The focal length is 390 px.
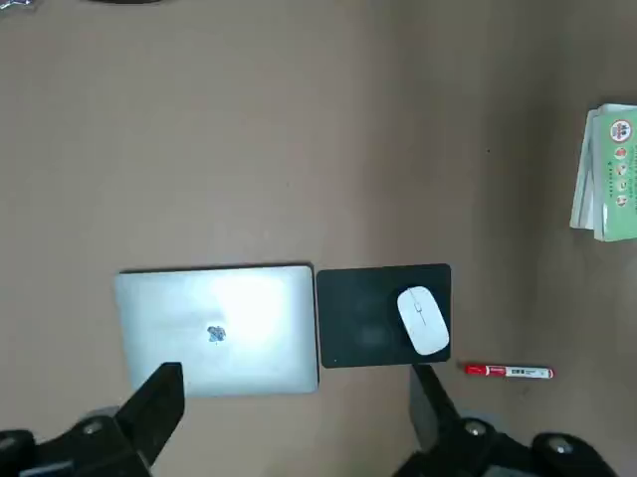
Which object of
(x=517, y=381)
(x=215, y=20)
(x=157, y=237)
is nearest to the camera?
(x=215, y=20)

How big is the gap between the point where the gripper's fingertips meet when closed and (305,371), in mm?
488

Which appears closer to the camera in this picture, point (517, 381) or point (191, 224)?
point (191, 224)

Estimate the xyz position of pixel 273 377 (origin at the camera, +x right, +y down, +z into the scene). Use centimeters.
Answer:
(-7.6, 21.4, 62.0)

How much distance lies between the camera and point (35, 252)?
0.591 meters

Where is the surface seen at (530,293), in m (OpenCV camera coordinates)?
(0.332, 0.078, 0.604)

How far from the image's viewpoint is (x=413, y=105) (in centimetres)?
55.5

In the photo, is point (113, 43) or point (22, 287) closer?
point (113, 43)

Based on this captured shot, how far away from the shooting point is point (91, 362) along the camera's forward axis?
0.623 m

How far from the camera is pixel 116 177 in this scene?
0.572 meters

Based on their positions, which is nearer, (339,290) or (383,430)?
(339,290)

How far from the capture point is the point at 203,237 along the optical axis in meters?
0.588

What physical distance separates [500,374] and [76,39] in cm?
80.9

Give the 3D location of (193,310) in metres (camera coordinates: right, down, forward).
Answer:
(-0.197, 0.103, 0.598)

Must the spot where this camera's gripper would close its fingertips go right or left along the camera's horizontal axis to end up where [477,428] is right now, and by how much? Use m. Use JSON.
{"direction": "right", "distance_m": 0.047}

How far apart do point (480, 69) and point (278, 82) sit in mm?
289

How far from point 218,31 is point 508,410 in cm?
74.3

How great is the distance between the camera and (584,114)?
55.7cm

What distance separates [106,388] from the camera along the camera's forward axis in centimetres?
63.1

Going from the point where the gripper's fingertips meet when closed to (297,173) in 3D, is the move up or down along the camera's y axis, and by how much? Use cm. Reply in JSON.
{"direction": "up", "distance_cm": 15.5}

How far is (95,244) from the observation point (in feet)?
1.935

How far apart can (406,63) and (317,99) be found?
0.137 metres

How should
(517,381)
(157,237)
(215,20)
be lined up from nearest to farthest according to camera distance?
(215,20)
(157,237)
(517,381)

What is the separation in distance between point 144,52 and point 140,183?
185mm

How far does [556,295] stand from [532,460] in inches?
23.93

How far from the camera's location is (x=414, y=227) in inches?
23.07

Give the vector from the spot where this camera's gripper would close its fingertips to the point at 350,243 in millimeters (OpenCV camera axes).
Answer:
(55, -51, 434)
